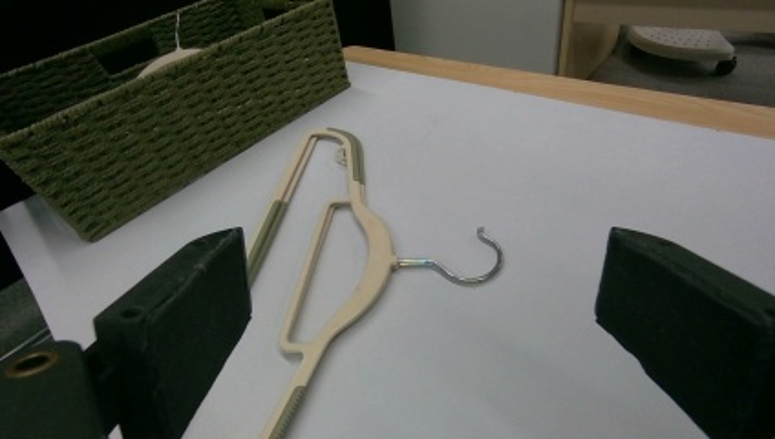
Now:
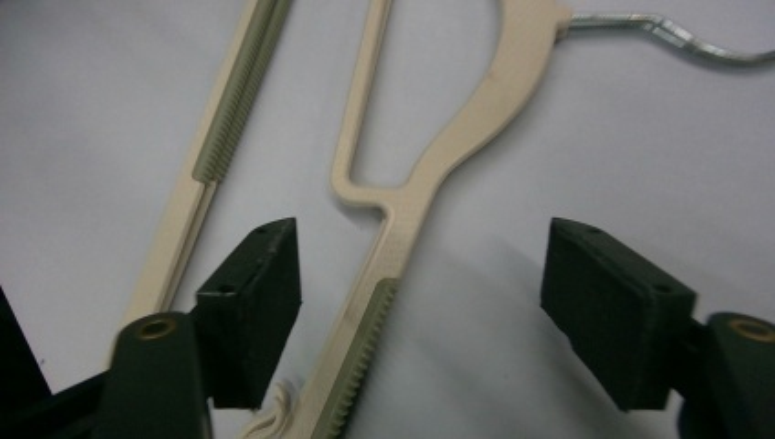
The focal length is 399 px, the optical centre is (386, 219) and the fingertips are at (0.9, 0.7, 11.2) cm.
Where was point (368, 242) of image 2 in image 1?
[293, 371]
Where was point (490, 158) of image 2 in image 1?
[356, 330]
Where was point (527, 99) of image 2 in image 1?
[374, 300]
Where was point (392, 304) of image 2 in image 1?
[300, 400]
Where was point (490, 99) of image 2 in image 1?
[357, 300]
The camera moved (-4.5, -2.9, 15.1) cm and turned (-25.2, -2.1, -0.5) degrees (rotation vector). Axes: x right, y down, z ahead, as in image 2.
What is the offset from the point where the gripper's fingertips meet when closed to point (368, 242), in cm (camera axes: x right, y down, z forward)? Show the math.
Match in image 1: (293, 371)
Lens distortion: small
Corrected for the turn = (293, 371) rotated by (25.2, 2.1, 0.5) degrees = (313, 188)
Disparity in x = 313 - 368 = -55 px
Pixels from centre = 313 - 386 = -73 px
Depth = (focal length * move right - pixels from centre * move ahead) / disparity = (399 * (-4.5) - (-73) * 15.1) / (-55) = (-1795.5 - (-1102.3)) / (-55) = -693.2 / (-55) = 12.6 cm
Right of the camera = (x - centre x) * depth / focal length = (368 - 386) * 12.6 / 399 = -0.6 cm
Down from the camera = (y - centre y) * depth / focal length = (242 - 219) * 12.6 / 399 = 0.7 cm
From the fingertips = (right, down, depth) - fingertips = (-0.6, 0.7, 12.6) - (0.9, 0.7, 11.2) = (-1.5, 0.0, 1.4) cm
Between the fingers? maybe
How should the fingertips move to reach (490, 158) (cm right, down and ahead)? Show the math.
Match in image 1: (356, 330)
Lens distortion: small
Corrected for the turn = (356, 330) rotated by (25.2, 2.1, 0.5) degrees = (371, 151)
Disparity in x = 371 - 490 = -119 px
Pixels from centre = 371 - 386 = -15 px
Depth = (focal length * move right - pixels from centre * move ahead) / disparity = (399 * (-4.5) - (-15) * 15.1) / (-119) = (-1795.5 - (-226.5)) / (-119) = -1569 / (-119) = 13.2 cm
Right of the camera = (x - centre x) * depth / focal length = (490 - 386) * 13.2 / 399 = 3.4 cm
Down from the camera = (y - centre y) * depth / focal length = (158 - 219) * 13.2 / 399 = -2.0 cm
From the fingertips = (right, down, depth) - fingertips = (3.4, -2.0, 13.2) - (0.9, 0.7, 11.2) = (2.5, -2.7, 2.0) cm
Between the fingers? no
